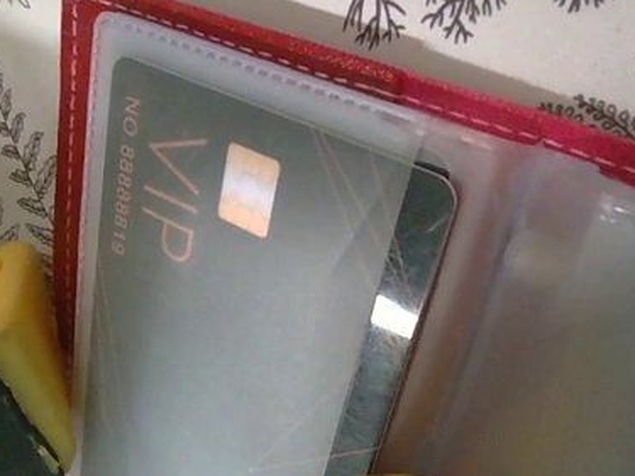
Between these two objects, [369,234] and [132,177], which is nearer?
[369,234]

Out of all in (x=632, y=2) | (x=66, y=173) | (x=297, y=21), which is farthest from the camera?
(x=66, y=173)

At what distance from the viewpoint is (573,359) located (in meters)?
0.076

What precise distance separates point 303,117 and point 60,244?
6.2cm

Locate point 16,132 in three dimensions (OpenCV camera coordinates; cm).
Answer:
(-5.7, -2.0, 13.1)

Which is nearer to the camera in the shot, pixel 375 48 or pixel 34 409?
pixel 375 48

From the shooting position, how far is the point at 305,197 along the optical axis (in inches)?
3.49

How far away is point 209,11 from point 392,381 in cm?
5.9

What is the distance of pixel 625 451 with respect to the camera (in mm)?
75

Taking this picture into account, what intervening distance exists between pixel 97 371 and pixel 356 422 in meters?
0.054

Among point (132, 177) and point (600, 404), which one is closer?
point (600, 404)

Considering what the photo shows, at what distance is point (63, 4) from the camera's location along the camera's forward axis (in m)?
0.110

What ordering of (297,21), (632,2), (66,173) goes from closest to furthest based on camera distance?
(632,2)
(297,21)
(66,173)

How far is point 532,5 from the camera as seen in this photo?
7.3cm

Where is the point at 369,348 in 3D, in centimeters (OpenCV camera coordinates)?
(0.7, 1.5, 8.8)

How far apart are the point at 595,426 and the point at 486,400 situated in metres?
0.014

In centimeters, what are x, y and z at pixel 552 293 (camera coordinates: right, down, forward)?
(2.8, 0.7, 7.6)

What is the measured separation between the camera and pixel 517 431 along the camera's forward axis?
82 millimetres

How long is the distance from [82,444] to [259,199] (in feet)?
0.226

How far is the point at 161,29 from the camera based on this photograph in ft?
0.319

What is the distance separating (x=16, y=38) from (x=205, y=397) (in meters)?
0.074

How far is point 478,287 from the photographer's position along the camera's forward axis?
0.264 feet

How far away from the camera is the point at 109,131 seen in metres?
0.107
